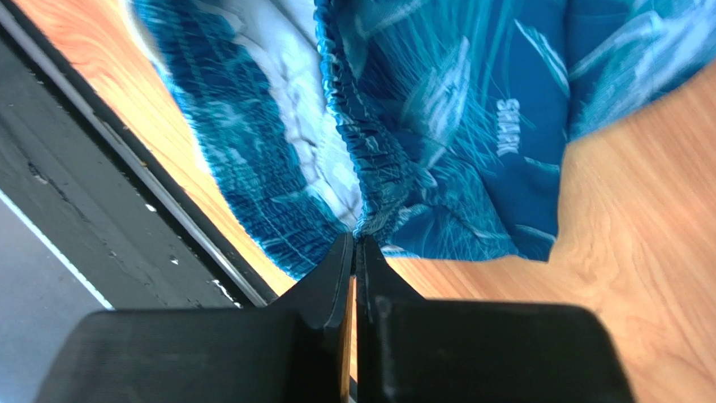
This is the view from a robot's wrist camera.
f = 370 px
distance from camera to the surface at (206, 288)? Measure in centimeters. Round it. 27 cm
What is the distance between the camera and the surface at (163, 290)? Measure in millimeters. 285 mm
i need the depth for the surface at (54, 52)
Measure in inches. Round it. 9 in
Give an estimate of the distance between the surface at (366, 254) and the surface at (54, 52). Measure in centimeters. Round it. 26 cm
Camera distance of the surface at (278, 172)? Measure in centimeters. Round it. 19 cm
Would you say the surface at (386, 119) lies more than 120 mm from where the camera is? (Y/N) Y
